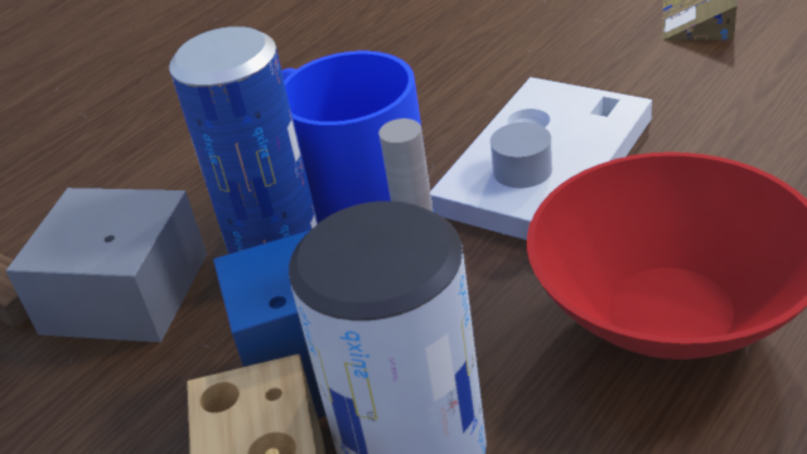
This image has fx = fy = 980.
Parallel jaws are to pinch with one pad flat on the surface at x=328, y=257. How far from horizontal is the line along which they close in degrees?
90°.

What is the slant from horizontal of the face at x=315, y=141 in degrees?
90°.

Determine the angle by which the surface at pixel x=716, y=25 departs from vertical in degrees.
0°.

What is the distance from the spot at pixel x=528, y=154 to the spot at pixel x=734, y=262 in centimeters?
12 centimetres.

